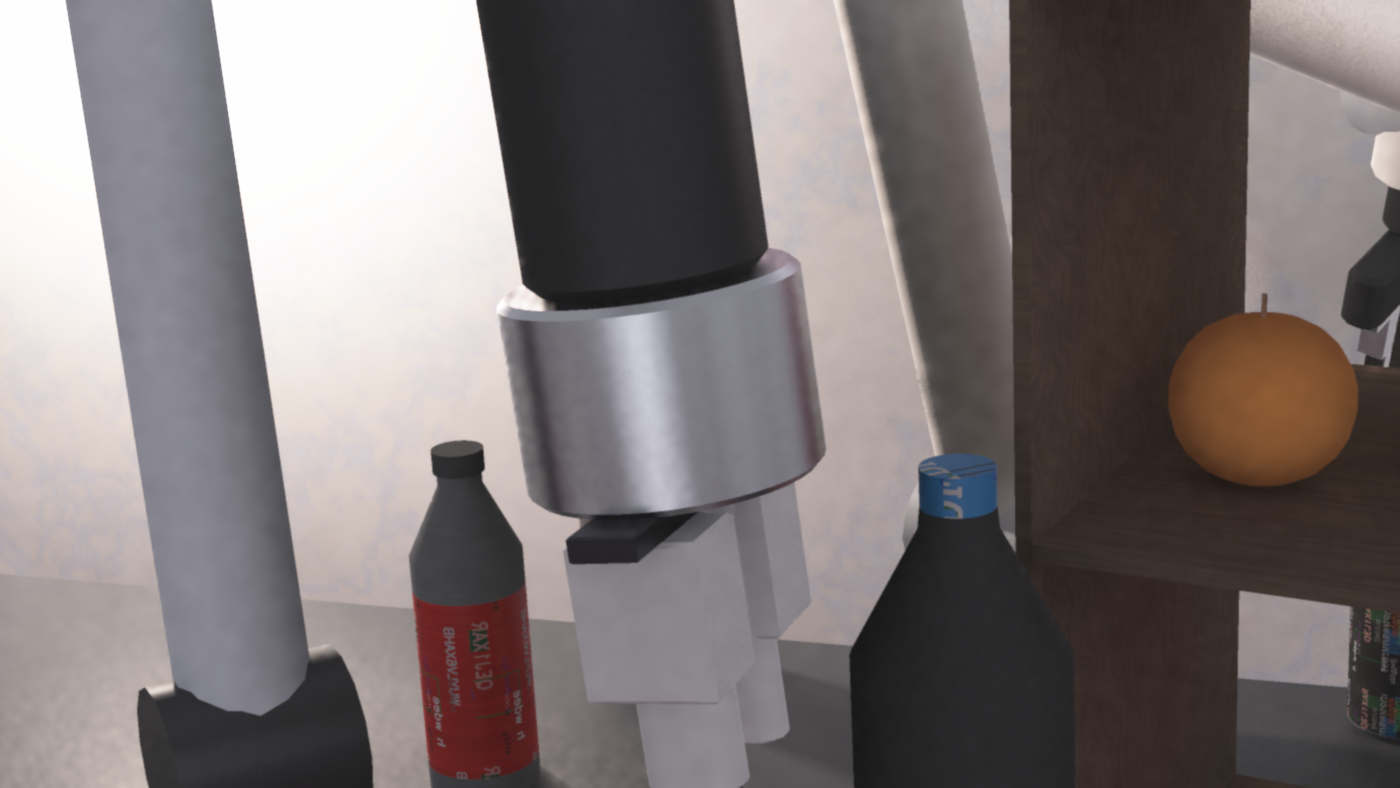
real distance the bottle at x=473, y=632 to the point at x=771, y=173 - 0.6 m
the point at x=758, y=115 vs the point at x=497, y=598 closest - the point at x=497, y=598
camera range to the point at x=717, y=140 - 0.5 m
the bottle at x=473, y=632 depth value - 1.2 m
